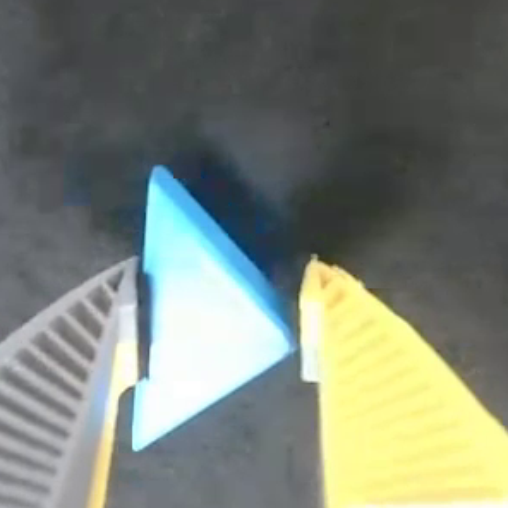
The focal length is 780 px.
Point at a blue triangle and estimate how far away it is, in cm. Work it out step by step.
Location: (218, 325)
Edges: (150, 308), (282, 316)
Size in the image = sqrt((282 - 150)^2 + (316 - 308)^2) = 132 px
Real size ≈ 2.1 cm
Depth = focal length * real size / size in the image = 780 * 2.1 / 132 = 12.4 cm
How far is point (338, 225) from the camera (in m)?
0.131
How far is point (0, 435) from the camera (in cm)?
8.9
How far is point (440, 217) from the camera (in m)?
0.130
